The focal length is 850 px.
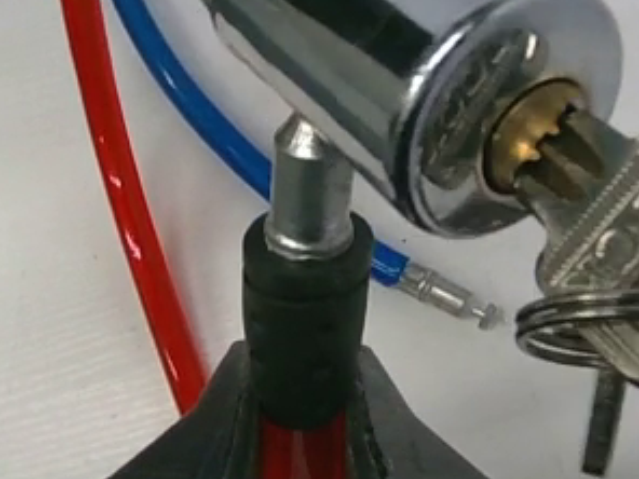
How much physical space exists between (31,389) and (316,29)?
0.769ft

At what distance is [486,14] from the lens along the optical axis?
7.4 centimetres

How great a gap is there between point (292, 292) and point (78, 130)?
24.5cm

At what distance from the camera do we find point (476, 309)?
274 millimetres

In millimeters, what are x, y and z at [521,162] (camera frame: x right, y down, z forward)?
(19, -7, 81)

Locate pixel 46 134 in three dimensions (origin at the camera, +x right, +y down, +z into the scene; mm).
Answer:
(-105, -40, 326)

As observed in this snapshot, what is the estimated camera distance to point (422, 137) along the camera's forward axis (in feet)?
0.25

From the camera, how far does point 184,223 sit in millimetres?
304

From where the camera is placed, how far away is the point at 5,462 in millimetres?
274

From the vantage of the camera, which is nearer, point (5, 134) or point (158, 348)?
point (158, 348)

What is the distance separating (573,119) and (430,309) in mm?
206

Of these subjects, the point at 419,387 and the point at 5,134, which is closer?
the point at 419,387

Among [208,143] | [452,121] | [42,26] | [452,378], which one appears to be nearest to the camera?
[452,121]

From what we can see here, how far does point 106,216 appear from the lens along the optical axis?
30.8cm

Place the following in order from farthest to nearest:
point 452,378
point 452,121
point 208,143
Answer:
point 208,143 → point 452,378 → point 452,121

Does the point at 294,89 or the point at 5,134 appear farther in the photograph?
the point at 5,134

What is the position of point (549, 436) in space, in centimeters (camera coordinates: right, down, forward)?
(7.1, 6.1, 26.1)

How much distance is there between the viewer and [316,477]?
125 millimetres

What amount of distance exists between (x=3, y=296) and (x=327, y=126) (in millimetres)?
243

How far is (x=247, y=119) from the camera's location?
1.049ft

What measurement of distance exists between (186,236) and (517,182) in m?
0.23

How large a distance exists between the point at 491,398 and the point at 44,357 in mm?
151

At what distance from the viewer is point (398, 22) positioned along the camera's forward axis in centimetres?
7.7
